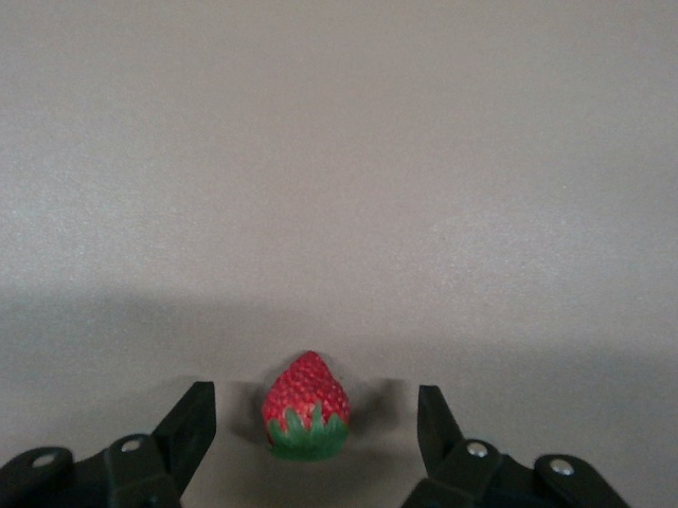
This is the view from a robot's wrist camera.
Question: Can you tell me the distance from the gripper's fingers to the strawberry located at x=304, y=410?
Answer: 26 millimeters

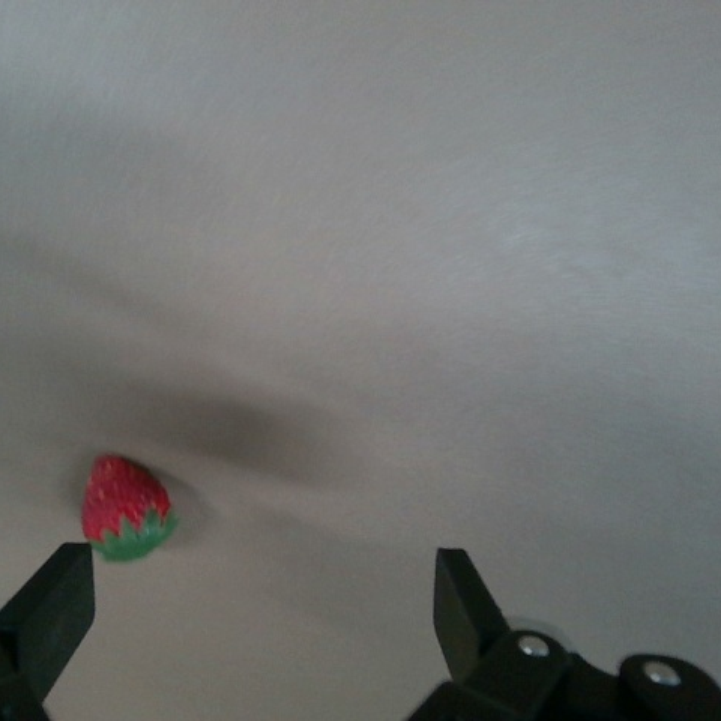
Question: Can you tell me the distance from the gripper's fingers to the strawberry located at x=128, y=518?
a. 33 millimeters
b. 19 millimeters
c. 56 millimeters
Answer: c

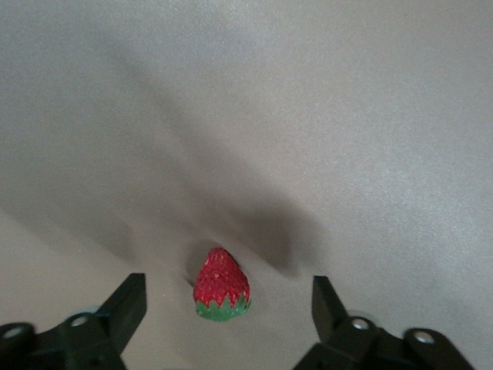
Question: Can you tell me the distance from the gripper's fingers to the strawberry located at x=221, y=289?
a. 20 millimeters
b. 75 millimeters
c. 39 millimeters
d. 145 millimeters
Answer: a

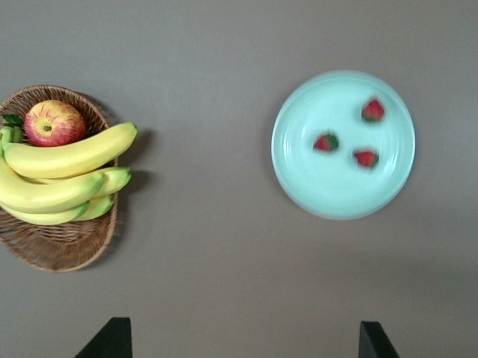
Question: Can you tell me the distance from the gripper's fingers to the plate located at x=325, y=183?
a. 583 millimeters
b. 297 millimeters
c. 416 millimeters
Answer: c

